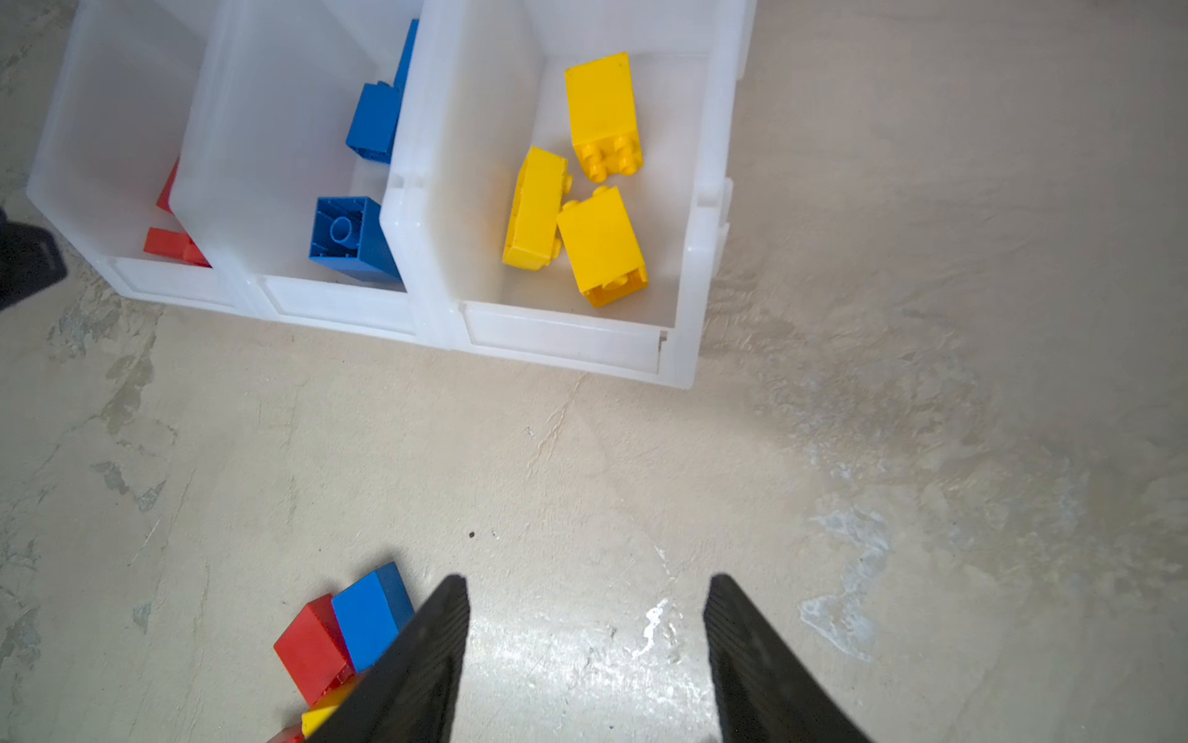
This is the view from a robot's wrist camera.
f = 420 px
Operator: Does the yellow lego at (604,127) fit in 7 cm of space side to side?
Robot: Yes
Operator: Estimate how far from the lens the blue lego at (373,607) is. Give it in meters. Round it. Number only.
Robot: 0.22
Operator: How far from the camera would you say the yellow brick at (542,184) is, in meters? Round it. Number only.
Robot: 0.20
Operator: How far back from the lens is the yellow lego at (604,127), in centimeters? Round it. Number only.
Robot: 20
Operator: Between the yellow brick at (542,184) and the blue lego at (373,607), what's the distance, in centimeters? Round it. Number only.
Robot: 23
